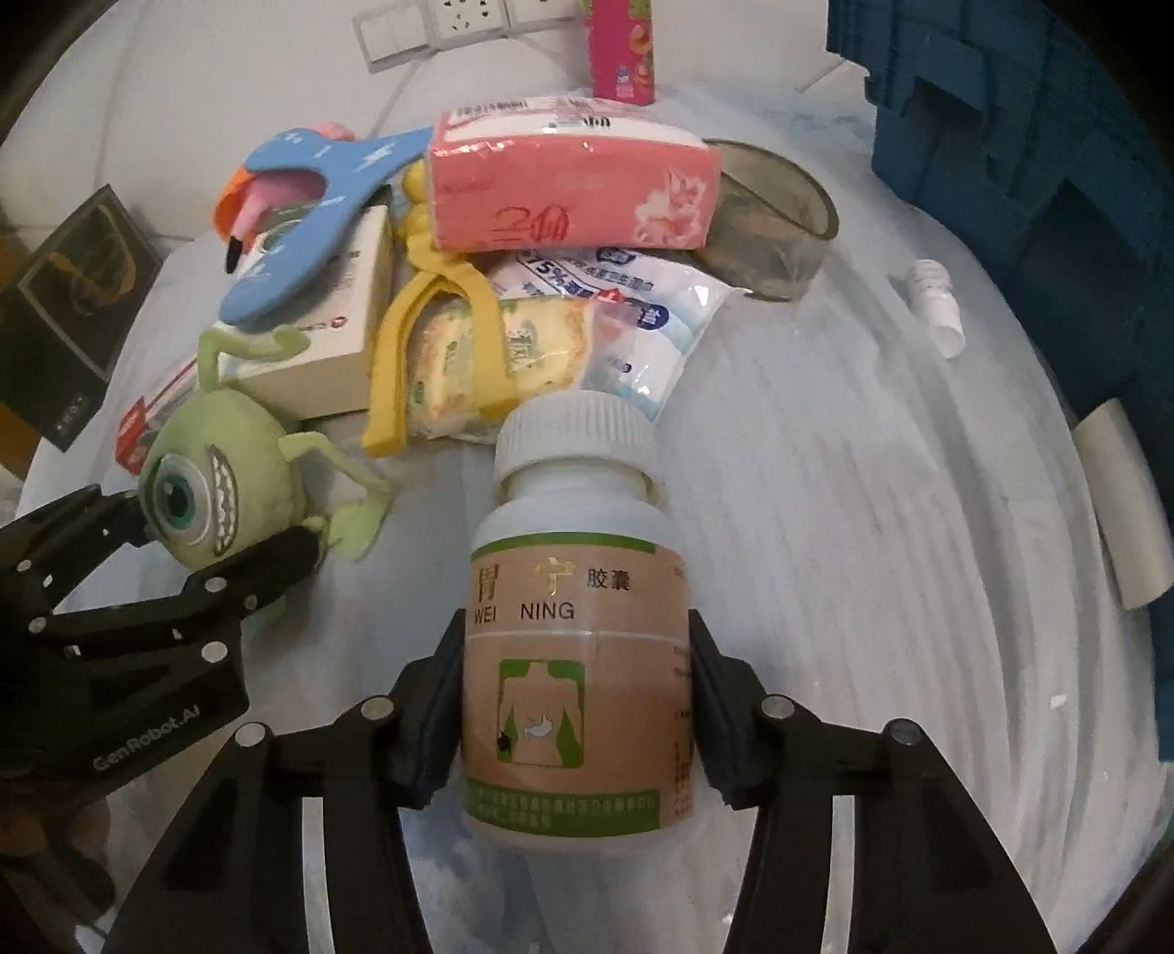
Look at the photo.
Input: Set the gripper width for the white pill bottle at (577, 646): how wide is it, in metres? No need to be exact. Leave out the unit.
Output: 0.05
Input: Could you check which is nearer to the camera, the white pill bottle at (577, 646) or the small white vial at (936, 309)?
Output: white pill bottle
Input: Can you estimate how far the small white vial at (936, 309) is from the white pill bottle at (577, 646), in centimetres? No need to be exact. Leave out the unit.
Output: 21
